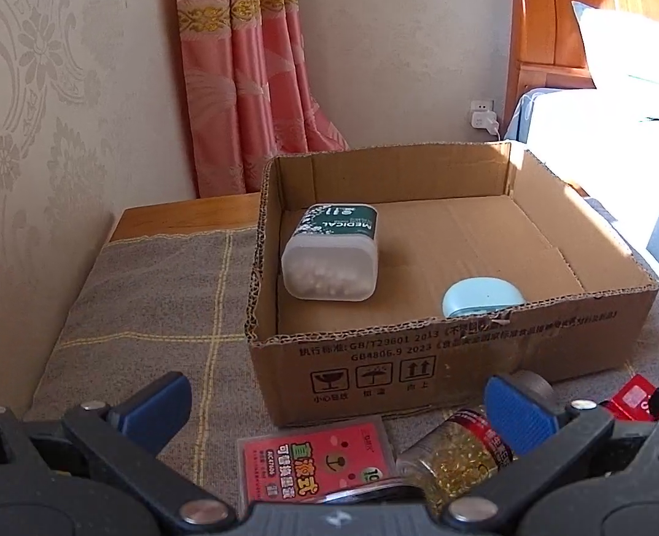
- Does the spot at (255,22) or the spot at (317,130) sit farther from the camera?
A: the spot at (255,22)
B: the spot at (317,130)
- B
- Identify whichever of the spot at (112,361) and the spot at (631,312) lies farther from the camera.
A: the spot at (631,312)
B: the spot at (112,361)
- B
- Can you see whether the spot at (280,186) or the spot at (620,205) is farther from the camera?
A: the spot at (280,186)
B: the spot at (620,205)
- B
- How far is the spot at (639,413) from where the picture was taken?
A: 0.426 m
B: 0.210 m
- B
- distance from the spot at (112,361) to the spot at (255,22)?
A: 0.691 m
B: 0.427 m
- A
